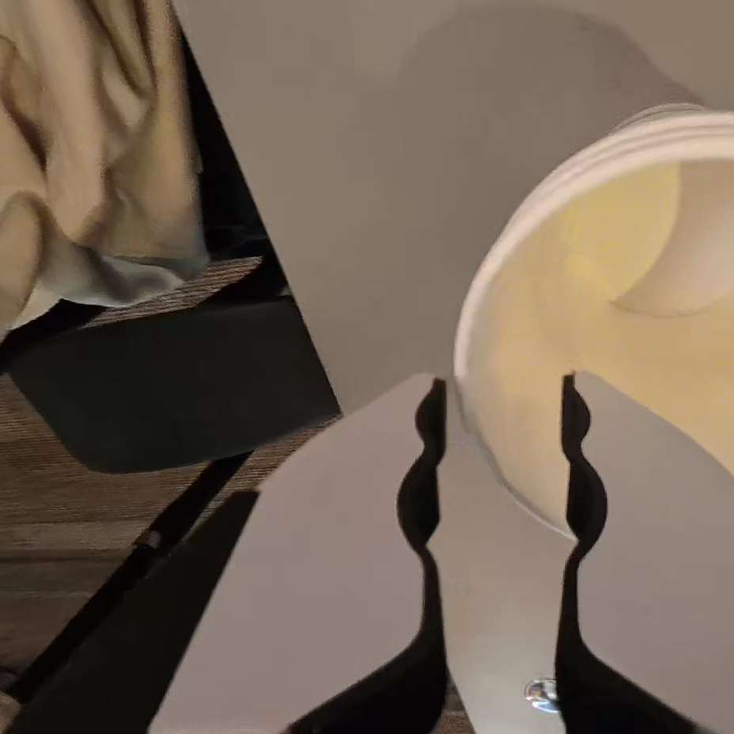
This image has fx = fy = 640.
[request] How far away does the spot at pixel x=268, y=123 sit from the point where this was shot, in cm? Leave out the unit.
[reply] 25.5
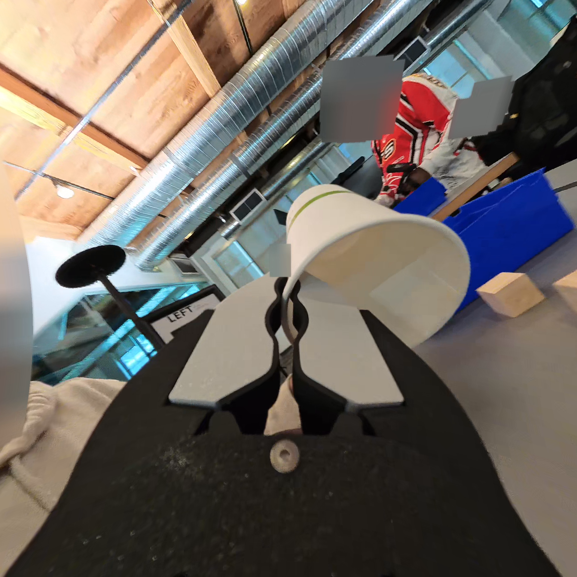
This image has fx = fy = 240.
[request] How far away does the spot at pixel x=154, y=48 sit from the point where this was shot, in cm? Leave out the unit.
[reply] 221.8
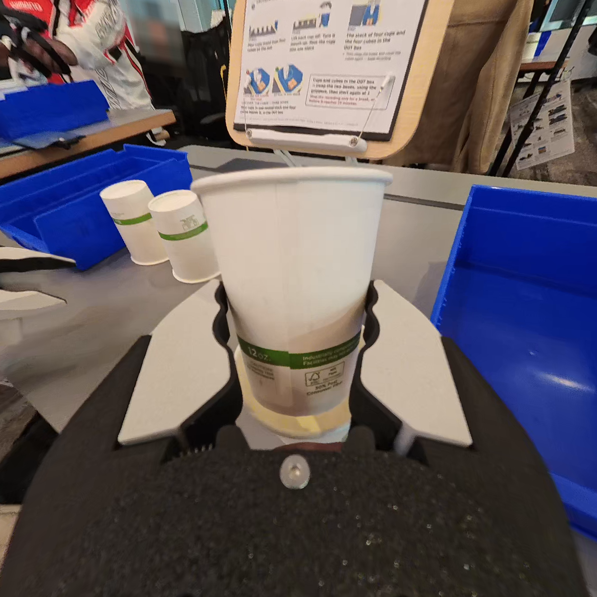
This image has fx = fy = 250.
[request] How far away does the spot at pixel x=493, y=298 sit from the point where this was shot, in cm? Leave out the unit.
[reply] 30.9
